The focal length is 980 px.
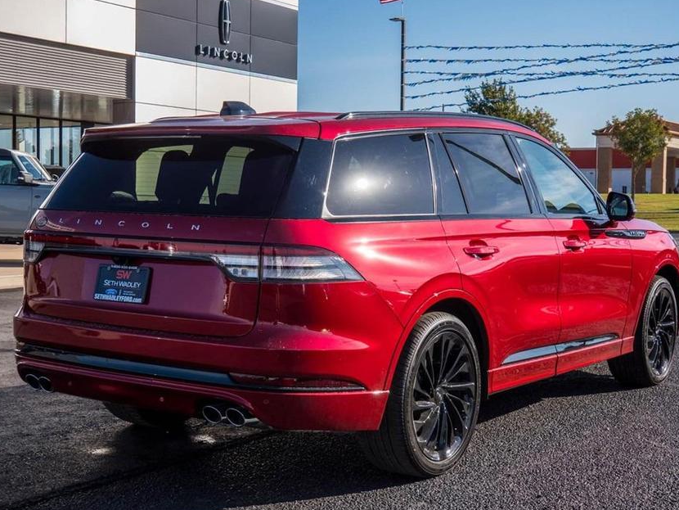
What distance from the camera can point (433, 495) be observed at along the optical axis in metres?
4.48

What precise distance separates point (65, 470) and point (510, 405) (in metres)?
2.86

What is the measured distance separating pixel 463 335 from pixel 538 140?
181cm

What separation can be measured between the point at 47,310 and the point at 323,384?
1.47 meters

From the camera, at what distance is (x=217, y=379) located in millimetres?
4169

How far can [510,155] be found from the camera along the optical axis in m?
5.74

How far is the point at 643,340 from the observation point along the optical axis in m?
6.77

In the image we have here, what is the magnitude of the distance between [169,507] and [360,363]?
1.05 meters

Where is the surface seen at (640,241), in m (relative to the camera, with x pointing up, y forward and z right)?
(0.09, 6.68, 2.05)

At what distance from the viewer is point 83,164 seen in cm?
492

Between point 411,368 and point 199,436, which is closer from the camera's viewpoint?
point 411,368

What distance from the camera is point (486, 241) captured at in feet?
16.8

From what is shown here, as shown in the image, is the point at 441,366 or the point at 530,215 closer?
the point at 441,366

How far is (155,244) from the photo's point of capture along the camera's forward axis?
14.2 ft

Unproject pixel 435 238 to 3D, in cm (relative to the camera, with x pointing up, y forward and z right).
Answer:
(8, 477, 47)

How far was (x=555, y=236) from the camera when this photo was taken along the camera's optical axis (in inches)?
226

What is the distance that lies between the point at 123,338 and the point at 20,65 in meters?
22.8

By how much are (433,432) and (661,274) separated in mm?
3180

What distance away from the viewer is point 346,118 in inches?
186

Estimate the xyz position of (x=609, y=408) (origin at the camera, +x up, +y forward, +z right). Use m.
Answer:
(-0.99, 6.28, 1.73)

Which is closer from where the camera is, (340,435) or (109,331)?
(109,331)
